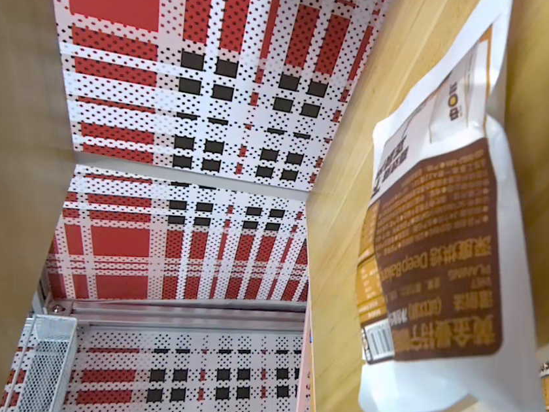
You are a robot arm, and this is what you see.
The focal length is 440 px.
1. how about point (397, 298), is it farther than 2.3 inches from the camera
Yes.
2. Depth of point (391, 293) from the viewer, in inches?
Roughly 5.3 inches from the viewpoint.
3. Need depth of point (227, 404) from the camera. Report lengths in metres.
I'd say 0.791 metres.
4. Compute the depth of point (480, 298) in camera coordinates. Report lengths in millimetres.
Somewhere near 101 millimetres.
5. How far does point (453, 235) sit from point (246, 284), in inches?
Looks like 28.9 inches.
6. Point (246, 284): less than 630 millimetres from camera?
No.
